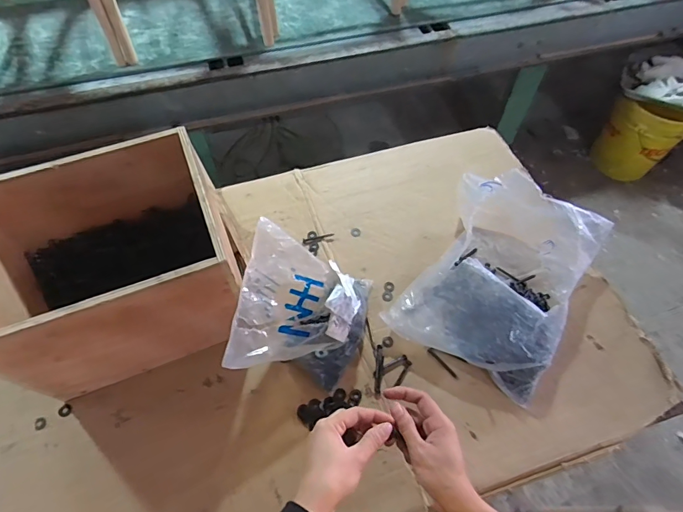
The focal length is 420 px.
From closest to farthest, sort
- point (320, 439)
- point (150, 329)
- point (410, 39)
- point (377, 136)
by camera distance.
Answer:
point (320, 439)
point (150, 329)
point (410, 39)
point (377, 136)

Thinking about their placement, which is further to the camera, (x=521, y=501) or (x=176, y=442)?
(x=521, y=501)

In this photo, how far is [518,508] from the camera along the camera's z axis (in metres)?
1.245

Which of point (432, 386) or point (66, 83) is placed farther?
point (66, 83)

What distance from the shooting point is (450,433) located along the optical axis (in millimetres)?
472

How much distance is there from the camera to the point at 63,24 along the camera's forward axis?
1413 millimetres

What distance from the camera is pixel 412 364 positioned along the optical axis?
26.91 inches

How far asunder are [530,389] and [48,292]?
78.6 centimetres

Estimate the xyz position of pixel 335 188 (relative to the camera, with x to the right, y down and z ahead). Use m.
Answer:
(-0.012, -0.143, 0.889)

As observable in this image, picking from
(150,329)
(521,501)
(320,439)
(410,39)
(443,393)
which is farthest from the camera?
(410,39)

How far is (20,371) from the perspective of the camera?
531mm

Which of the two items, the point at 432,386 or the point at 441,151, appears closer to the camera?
the point at 432,386

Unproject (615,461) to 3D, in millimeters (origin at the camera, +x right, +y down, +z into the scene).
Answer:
(815, 612, 1246)

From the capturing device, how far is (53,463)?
0.626m

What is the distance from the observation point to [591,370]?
0.668 metres

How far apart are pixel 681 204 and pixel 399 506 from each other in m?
1.824

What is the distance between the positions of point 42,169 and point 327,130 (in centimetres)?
162.8

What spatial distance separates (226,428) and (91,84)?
1150 mm

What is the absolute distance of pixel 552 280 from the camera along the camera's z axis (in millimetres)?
674

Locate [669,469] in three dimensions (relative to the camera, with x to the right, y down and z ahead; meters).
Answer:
(0.955, 0.620, 1.217)

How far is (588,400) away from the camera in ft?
2.134

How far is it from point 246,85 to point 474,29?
2.842 ft

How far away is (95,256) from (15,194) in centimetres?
14.0
